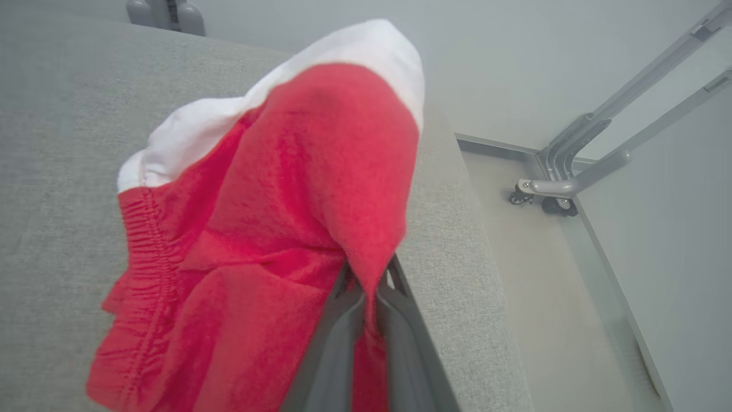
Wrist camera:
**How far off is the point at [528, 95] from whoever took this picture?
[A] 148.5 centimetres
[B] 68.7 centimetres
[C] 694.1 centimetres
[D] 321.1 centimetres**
B

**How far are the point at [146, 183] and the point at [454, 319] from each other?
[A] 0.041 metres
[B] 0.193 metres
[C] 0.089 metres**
B

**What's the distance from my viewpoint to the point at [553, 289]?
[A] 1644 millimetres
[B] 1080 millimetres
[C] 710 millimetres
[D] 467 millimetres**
C

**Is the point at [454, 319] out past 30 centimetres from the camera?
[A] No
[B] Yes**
A

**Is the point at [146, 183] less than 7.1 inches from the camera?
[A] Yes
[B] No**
A

